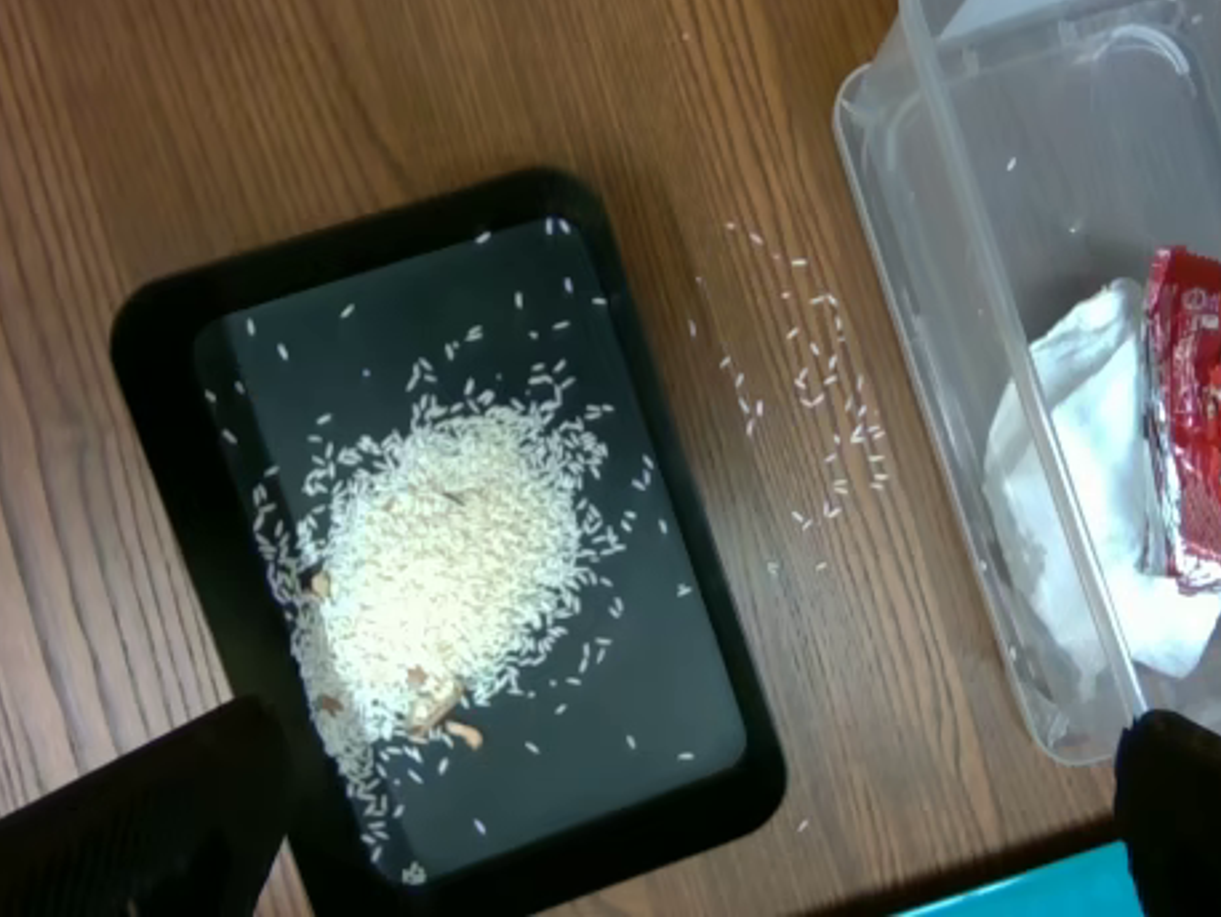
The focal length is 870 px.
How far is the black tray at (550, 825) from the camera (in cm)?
33.5
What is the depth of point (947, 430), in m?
0.38
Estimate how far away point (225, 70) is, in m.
0.35
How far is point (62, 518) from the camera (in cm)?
34.5
